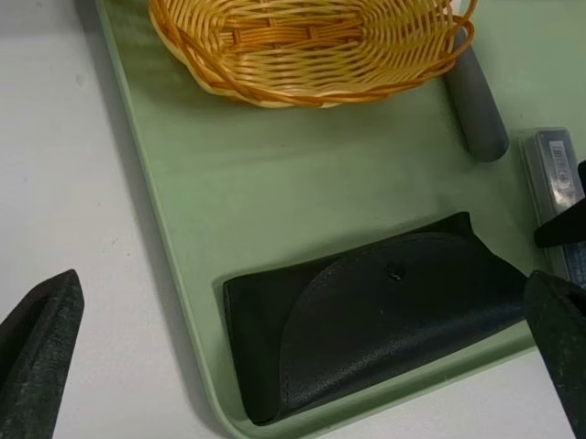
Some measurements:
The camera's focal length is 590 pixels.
A gripper closing on the black pouch needs an opening of about 6.5 cm.
